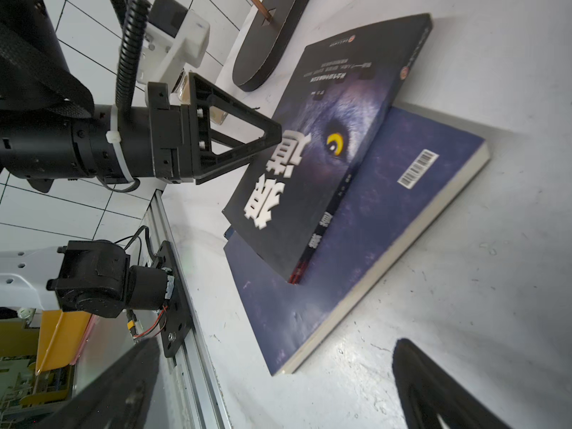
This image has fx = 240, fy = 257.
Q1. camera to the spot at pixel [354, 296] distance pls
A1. 6.7 in.

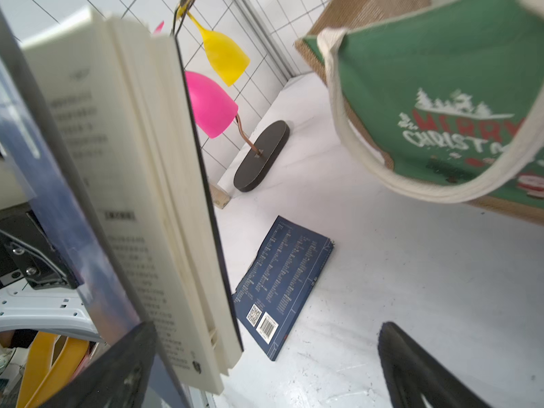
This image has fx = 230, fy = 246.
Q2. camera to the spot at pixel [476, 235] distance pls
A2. 9.9 in.

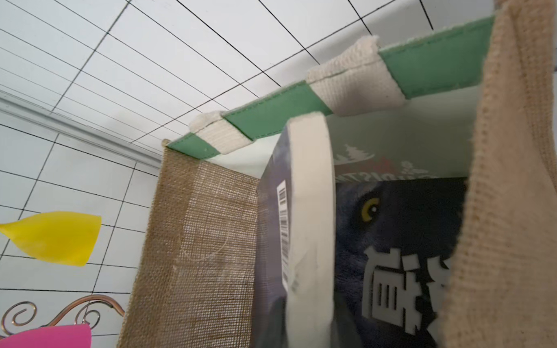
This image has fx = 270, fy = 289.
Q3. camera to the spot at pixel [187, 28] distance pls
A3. 13.6 in.

